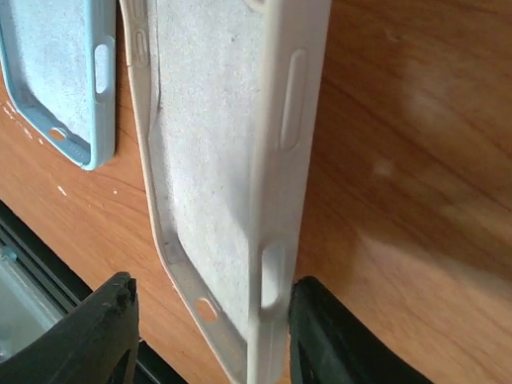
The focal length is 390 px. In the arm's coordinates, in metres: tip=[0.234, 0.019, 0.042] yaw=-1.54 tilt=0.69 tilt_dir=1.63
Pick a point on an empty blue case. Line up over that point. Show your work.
Empty blue case: at (53, 40)
Going straight down, the gripper lands at: (289, 219)
Error right in the picture: about -0.114 m
Error up in the picture: about 0.042 m
Picture right, in the arm's axes = (cos(yaw), sin(yaw)) = (cos(-1.54), sin(-1.54)) = (0.031, -1.000)
Picture up, in the arm's axes = (-sin(yaw), cos(yaw)) = (1.000, 0.031)
Move = error right * picture right + error up * picture up = -0.114 * (0.031, -1.000) + 0.042 * (1.000, 0.031) = (0.038, 0.115) m
Goal = tip + move = (0.234, 0.019) + (0.038, 0.115) = (0.272, 0.134) m
Distance to move = sqrt(0.038^2 + 0.115^2) = 0.121 m
Lined up before the move (within 0.02 m)? 0.121 >= 0.02, so no
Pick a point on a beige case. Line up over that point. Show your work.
Beige case: at (212, 119)
Going straight down, the gripper lands at: (289, 219)
Error right in the picture: about -0.021 m
Error up in the picture: about 0.031 m
Picture right, in the arm's axes = (cos(yaw), sin(yaw)) = (cos(-1.54), sin(-1.54)) = (0.031, -1.000)
Picture up, in the arm's axes = (-sin(yaw), cos(yaw)) = (1.000, 0.031)
Move = error right * picture right + error up * picture up = -0.021 * (0.031, -1.000) + 0.031 * (1.000, 0.031) = (0.030, 0.022) m
Goal = tip + move = (0.234, 0.019) + (0.030, 0.022) = (0.264, 0.041) m
Distance to move = sqrt(0.030^2 + 0.022^2) = 0.037 m
Lined up before the move (within 0.02 m)? 0.037 >= 0.02, so no
